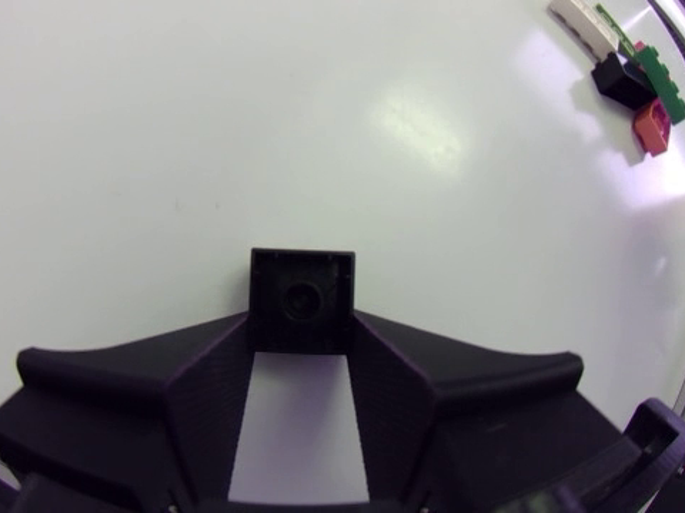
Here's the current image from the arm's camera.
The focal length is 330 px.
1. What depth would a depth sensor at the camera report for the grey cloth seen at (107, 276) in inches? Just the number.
not in view
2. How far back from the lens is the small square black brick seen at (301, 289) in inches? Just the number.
4.0
